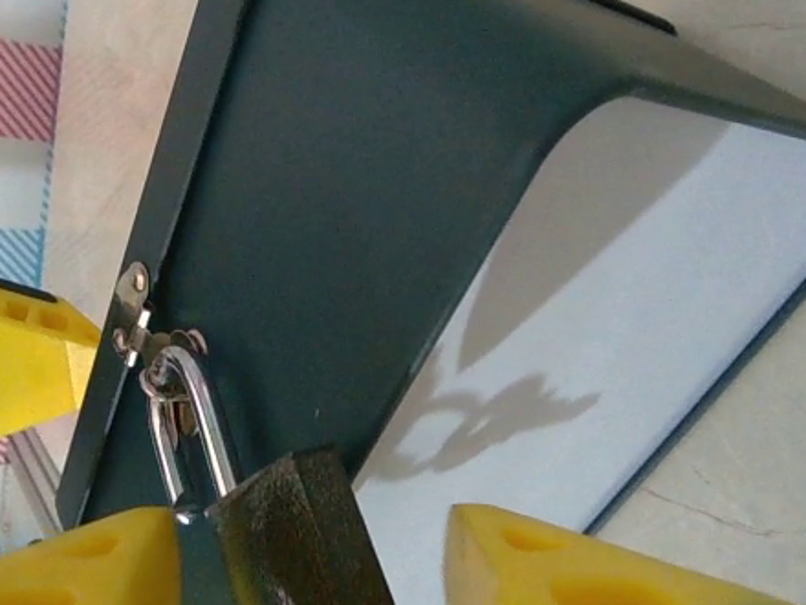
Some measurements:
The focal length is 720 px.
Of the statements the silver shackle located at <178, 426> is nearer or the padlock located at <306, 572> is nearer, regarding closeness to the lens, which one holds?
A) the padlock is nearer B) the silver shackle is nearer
A) the padlock is nearer
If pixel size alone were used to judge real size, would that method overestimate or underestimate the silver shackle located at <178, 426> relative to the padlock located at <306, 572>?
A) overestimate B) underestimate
B) underestimate
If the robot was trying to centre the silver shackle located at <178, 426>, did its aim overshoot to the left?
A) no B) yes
A) no
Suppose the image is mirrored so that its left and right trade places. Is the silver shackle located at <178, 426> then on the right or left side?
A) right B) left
A) right
